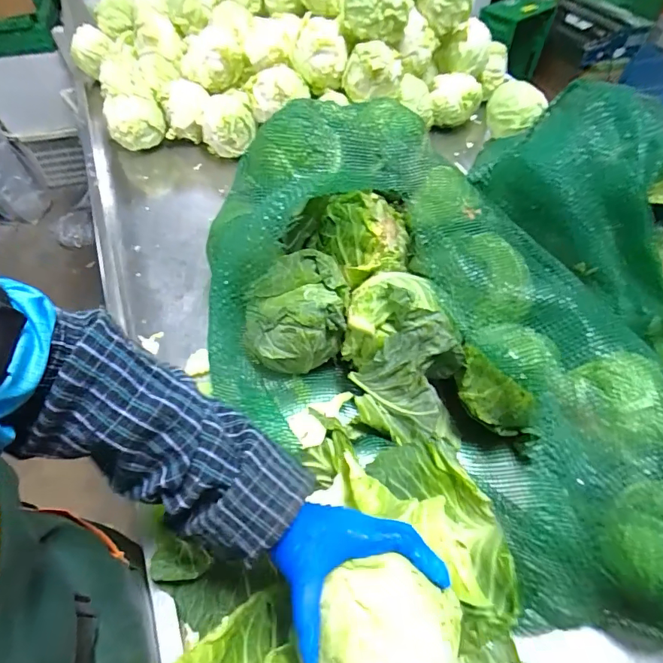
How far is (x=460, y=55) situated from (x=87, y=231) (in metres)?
1.634

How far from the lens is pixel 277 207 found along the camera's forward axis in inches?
17.97

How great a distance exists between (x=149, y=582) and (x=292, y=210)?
400 millimetres

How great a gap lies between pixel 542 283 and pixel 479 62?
0.822 meters

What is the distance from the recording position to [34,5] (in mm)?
1392

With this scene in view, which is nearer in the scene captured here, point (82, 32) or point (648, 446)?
point (648, 446)

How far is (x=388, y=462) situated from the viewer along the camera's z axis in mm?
510

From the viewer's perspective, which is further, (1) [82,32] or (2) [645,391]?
(1) [82,32]

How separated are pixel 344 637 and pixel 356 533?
7.5 centimetres

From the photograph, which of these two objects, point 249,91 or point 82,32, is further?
point 82,32

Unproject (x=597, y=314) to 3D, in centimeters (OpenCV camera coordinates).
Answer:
(32.6, -2.1, 52.2)

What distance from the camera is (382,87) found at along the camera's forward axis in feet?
3.034

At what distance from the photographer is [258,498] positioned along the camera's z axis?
1.118ft

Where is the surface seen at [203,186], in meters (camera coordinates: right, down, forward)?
(-0.280, -0.317, 0.929)

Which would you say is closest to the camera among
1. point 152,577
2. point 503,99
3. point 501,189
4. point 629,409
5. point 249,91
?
point 152,577

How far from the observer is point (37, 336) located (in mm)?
273

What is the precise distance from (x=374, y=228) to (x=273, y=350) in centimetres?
23.3

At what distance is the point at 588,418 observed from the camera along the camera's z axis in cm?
47.8

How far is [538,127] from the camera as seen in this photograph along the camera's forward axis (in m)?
0.674

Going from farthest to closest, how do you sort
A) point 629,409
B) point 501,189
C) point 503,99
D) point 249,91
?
point 503,99 > point 249,91 > point 501,189 > point 629,409

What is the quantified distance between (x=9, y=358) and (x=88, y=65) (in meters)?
1.128

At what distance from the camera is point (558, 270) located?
1.895 ft

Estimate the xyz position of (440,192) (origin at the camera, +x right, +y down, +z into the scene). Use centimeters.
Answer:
(17.1, -21.9, 67.0)
